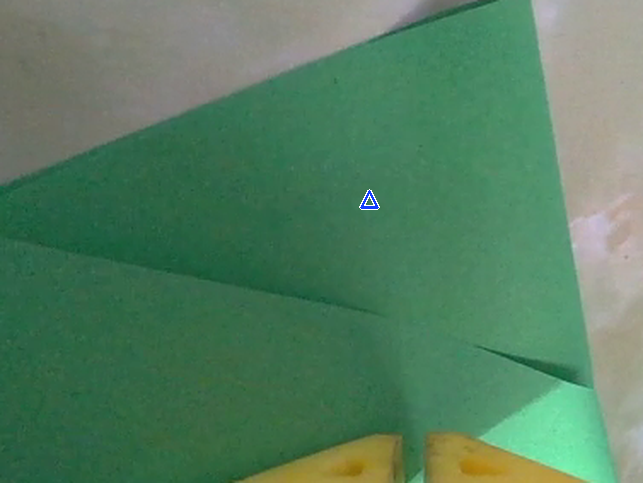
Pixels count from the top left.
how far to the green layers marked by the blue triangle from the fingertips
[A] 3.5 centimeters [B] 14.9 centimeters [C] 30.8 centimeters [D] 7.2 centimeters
A

